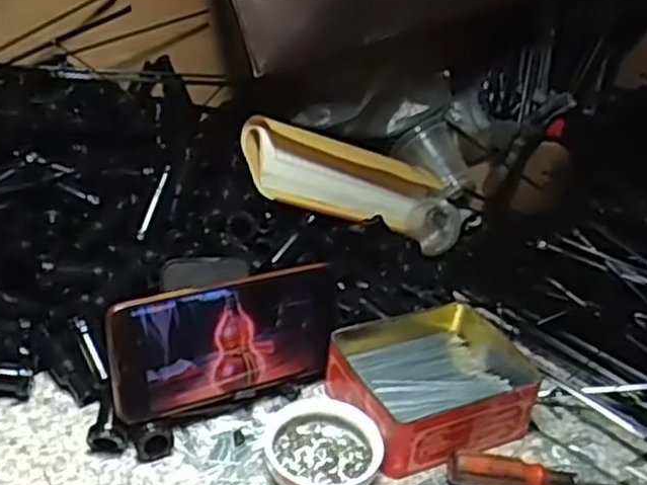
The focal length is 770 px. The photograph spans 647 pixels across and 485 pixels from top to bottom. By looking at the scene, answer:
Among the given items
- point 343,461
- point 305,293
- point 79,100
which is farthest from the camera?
point 79,100

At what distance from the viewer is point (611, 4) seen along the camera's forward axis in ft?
2.887

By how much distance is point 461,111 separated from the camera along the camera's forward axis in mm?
818

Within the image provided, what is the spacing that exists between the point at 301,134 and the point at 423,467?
1.029 ft

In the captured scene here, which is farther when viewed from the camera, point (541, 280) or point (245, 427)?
point (541, 280)

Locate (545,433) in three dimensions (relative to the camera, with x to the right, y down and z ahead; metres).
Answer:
(0.157, 0.136, 0.546)

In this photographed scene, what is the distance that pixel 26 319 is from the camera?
1.806 feet

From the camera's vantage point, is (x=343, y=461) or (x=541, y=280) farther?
(x=541, y=280)

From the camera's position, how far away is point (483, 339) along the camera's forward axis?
58.4 centimetres

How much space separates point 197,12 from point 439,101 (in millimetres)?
259

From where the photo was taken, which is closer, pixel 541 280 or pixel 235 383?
pixel 235 383

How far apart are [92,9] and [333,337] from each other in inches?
14.39

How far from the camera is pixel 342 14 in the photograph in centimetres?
65.9

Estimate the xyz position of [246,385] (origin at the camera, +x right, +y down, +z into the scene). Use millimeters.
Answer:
(-53, 98, 523)

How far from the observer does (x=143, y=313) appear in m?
0.476

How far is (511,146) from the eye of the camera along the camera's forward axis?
2.518ft

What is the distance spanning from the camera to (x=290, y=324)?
1.773 feet

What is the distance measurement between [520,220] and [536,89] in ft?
0.502

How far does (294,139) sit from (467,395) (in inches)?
10.79

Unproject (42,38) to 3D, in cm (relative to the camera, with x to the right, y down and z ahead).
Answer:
(-23.8, -17.2, 64.8)

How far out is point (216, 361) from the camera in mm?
509

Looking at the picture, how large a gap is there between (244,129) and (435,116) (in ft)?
0.757

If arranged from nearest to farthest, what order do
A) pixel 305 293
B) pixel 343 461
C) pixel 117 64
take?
1. pixel 343 461
2. pixel 305 293
3. pixel 117 64
